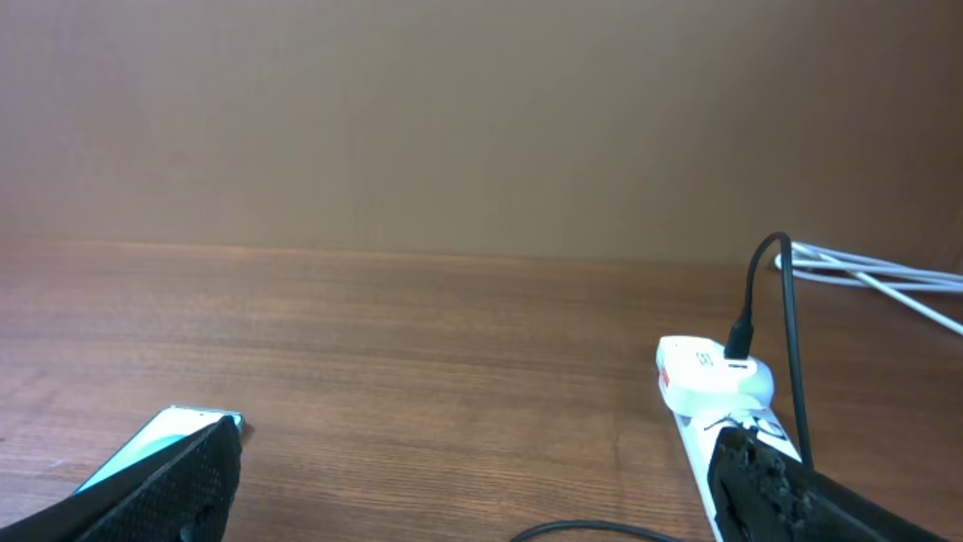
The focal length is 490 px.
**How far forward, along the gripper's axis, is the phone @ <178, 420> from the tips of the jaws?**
202 millimeters

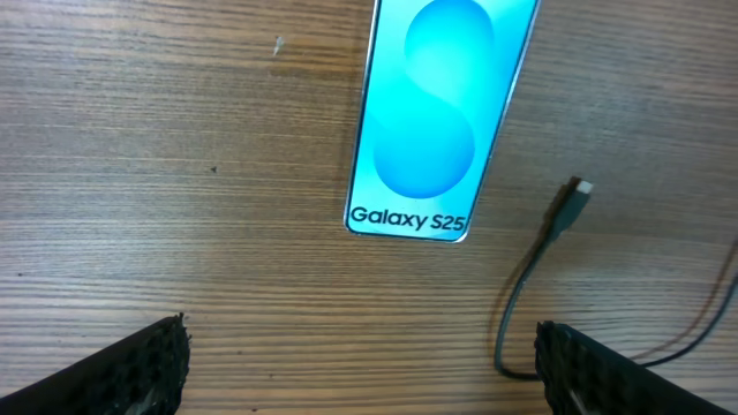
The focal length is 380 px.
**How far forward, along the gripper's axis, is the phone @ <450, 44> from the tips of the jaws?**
110 millimeters

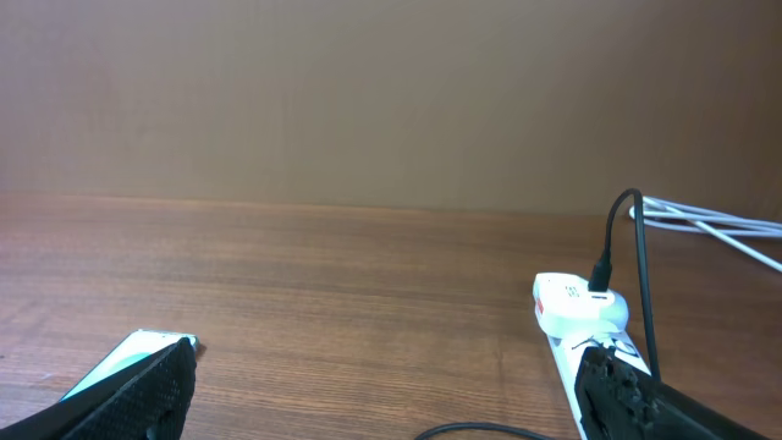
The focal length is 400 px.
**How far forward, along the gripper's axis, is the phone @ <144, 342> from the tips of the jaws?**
201 millimeters

